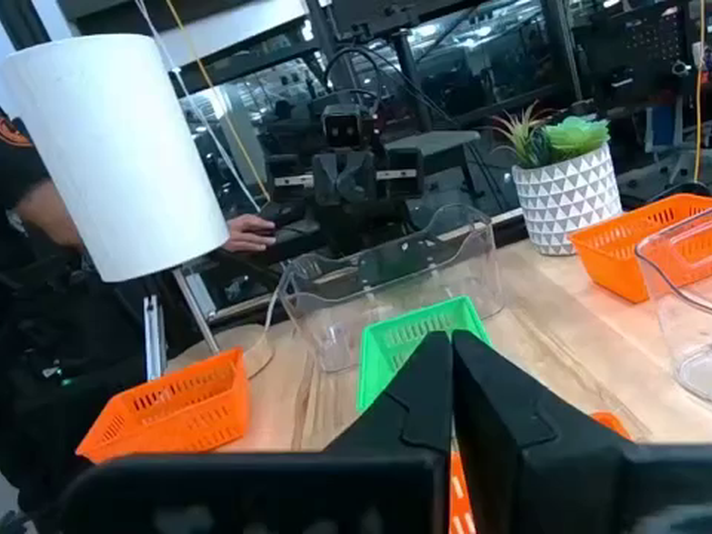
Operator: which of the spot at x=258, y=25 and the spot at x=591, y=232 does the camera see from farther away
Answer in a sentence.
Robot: The more distant is the spot at x=258, y=25.
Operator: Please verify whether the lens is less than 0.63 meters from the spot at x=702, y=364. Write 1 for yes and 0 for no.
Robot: 1
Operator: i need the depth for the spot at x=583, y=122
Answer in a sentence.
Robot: The spot at x=583, y=122 sits about 0.60 meters away.
